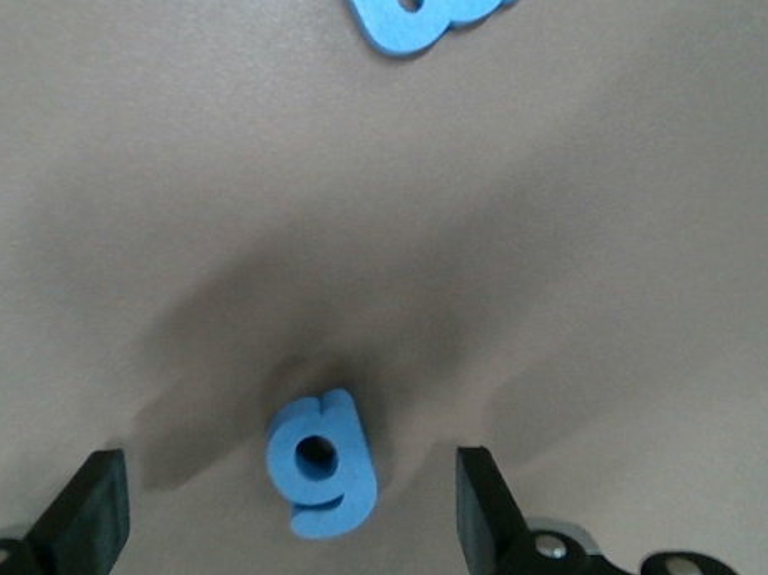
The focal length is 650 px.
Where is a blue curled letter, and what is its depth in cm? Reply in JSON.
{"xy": [318, 457], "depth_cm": 15.8}
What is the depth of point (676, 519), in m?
0.169
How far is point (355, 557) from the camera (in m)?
0.165
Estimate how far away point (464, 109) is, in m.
0.145
